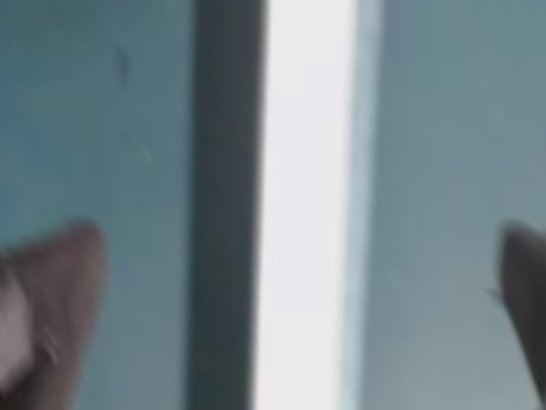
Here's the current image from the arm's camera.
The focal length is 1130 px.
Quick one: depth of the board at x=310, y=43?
About 0.23 m
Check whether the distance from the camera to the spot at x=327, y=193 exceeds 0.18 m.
Yes
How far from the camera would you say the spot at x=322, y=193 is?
About 0.24 m
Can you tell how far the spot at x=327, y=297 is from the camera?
About 0.24 m
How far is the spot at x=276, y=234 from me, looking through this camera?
About 0.24 m
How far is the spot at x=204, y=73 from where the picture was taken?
About 0.24 m
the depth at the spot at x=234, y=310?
About 0.24 m
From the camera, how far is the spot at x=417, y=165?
About 0.24 m
